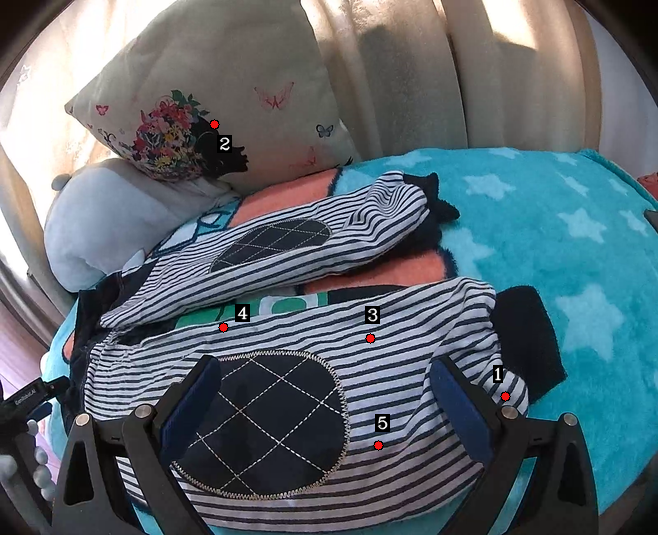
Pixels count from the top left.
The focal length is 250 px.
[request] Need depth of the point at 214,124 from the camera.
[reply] 21.4 cm
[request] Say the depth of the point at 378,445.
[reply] 8.9 cm
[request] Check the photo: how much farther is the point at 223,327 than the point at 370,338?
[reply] 3.0 cm
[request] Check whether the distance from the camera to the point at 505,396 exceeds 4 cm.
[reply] yes
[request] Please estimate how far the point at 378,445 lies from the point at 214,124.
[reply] 30.6 cm
